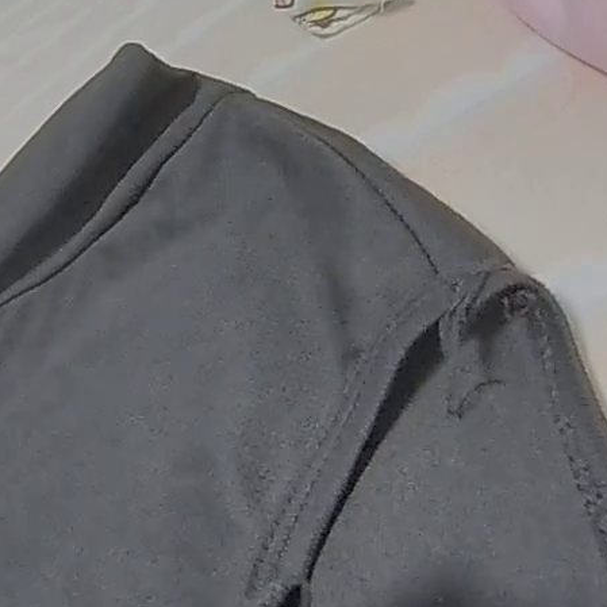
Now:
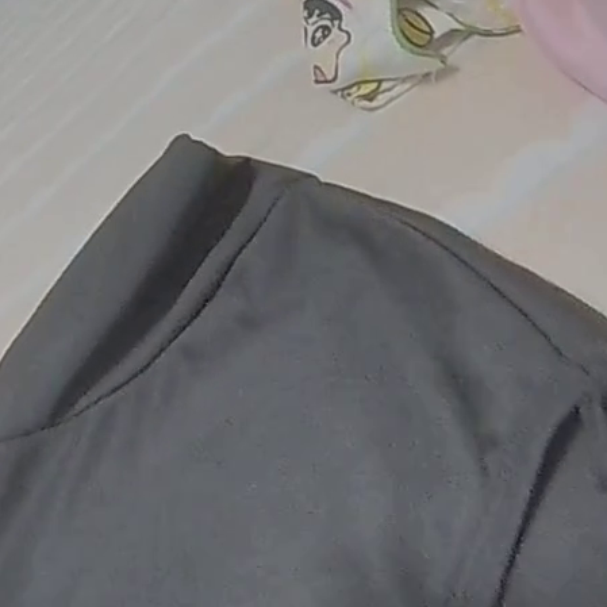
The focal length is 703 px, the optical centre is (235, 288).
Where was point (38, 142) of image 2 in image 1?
[25, 56]
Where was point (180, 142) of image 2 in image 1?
[128, 49]
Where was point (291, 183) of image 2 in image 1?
[225, 96]
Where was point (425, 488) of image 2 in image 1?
[288, 397]
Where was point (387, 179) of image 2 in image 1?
[323, 102]
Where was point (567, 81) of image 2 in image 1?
[513, 19]
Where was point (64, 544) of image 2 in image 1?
out of view
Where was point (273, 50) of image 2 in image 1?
out of view
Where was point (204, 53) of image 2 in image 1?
out of view
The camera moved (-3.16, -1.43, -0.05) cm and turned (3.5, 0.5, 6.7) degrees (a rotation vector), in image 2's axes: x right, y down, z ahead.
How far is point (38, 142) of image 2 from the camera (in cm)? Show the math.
In image 1: (25, 56)
Lens distortion: too large to triangulate
Estimated depth ~ 51.1 cm
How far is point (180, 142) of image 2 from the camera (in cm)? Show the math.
In image 1: (128, 49)
Lens distortion: too large to triangulate
Estimated depth ~ 26.1 cm
